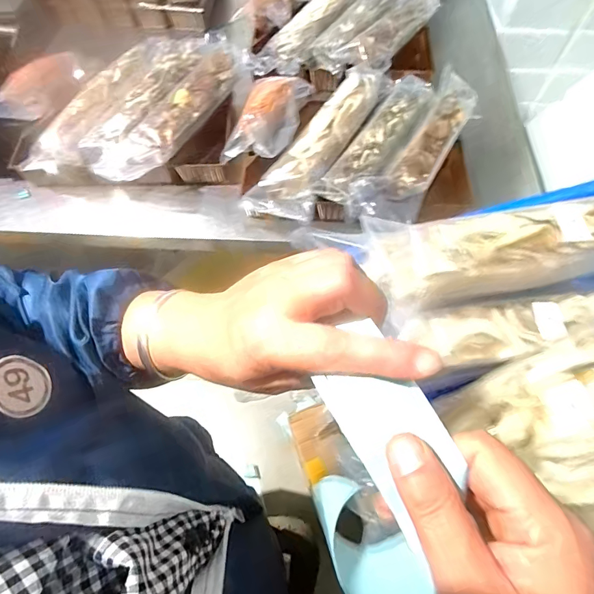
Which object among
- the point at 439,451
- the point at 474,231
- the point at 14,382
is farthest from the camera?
the point at 474,231

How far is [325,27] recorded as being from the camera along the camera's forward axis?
0.977 m

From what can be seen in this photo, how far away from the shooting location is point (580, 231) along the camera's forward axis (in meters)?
0.398

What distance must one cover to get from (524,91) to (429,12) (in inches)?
22.82

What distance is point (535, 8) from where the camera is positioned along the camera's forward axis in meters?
1.167

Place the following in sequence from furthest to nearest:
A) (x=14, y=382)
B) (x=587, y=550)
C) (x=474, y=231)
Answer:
1. (x=474, y=231)
2. (x=14, y=382)
3. (x=587, y=550)

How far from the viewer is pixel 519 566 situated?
0.149 m

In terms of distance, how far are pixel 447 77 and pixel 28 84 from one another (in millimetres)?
914

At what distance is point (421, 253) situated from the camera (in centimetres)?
37.1

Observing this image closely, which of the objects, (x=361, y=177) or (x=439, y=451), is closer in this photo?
(x=439, y=451)

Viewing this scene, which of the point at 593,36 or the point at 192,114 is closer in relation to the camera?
the point at 192,114

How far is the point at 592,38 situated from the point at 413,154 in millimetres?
924

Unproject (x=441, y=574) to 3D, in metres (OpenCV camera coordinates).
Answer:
(0.054, 0.103, 0.150)

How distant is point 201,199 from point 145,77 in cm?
29.8

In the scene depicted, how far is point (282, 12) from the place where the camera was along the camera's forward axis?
3.529ft

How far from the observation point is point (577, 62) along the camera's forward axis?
1.261 metres

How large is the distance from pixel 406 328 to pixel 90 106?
82.1 cm

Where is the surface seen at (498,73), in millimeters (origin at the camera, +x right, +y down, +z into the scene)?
(513, -569, 1029)

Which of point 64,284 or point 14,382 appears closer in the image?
point 14,382

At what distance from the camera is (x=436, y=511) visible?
6.30 inches

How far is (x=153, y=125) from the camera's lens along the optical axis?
804 mm

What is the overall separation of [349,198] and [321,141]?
127 mm

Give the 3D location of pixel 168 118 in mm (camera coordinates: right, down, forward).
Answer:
(-260, -362, 818)
